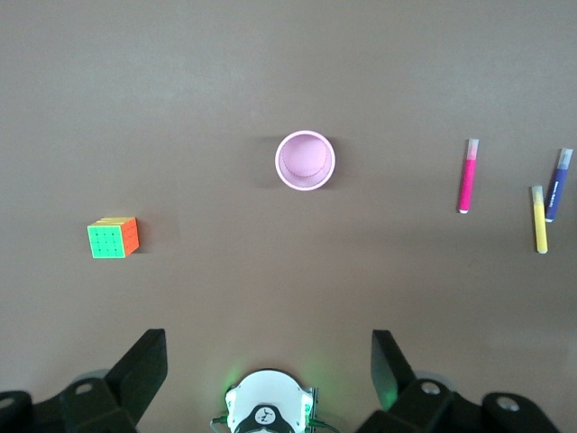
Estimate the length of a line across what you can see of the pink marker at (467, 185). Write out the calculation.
True span ≈ 13.1 cm
Endpoints: (464, 213), (473, 139)
Span in the image = √((473 - 464)² + (213 - 139)²) = 75 px
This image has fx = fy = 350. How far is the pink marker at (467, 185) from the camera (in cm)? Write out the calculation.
Distance from the camera = focal length × true span / span in the image = 350 × 13.1 / 75 = 61.1 cm
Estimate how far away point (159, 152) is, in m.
0.623
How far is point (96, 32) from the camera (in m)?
0.572
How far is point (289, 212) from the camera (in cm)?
64.8
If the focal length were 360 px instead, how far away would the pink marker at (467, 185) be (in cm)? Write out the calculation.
Distance from the camera = focal length × true span / span in the image = 360 × 13.1 / 75 = 62.9 cm
